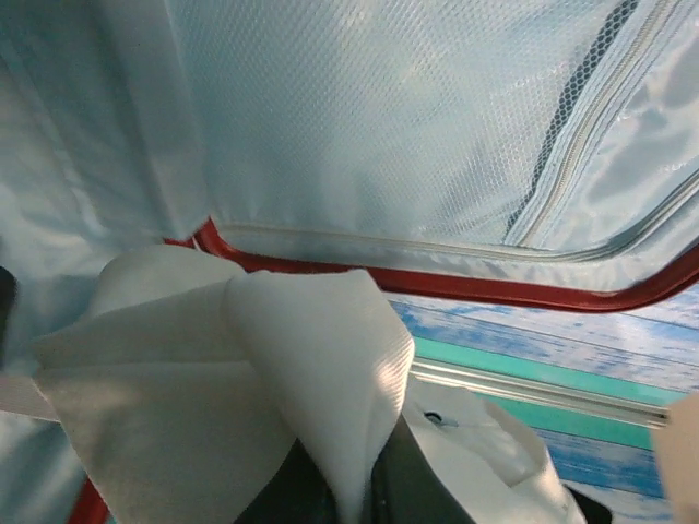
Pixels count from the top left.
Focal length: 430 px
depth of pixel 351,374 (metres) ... 0.084
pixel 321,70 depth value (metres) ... 0.235
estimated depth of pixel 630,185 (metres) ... 0.307
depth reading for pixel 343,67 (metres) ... 0.234
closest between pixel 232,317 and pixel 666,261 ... pixel 232,317
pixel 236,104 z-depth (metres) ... 0.260
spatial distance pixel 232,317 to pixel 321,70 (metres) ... 0.185
